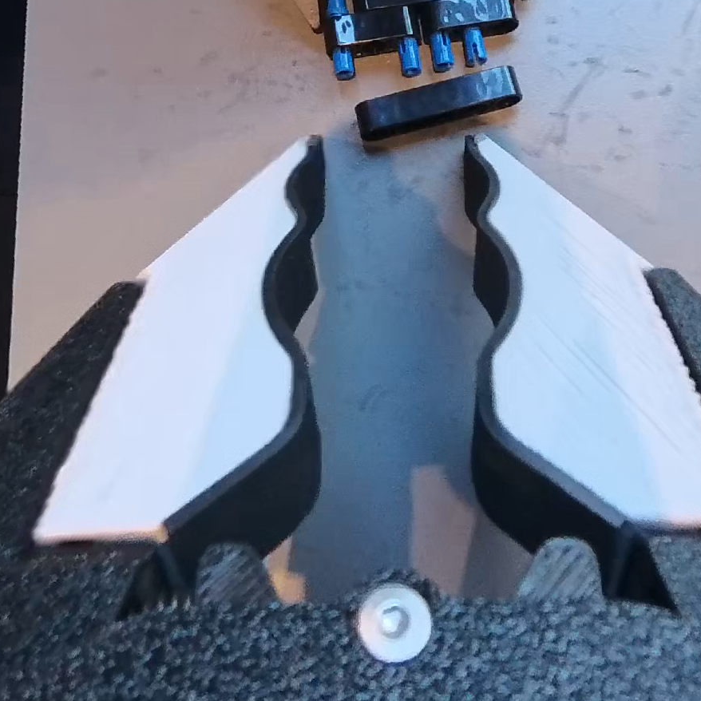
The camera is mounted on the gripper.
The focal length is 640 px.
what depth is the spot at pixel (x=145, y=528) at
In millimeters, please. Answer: 69 millimeters.
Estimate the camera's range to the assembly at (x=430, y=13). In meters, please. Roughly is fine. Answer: 0.14 meters.
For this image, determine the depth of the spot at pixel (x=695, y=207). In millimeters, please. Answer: 138 millimeters.
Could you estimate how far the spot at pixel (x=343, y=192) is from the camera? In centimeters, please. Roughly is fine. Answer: 15 centimeters.
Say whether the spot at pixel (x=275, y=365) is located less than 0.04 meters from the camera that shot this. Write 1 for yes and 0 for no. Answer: 0
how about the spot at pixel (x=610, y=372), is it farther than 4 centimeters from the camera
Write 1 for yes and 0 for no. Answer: 1
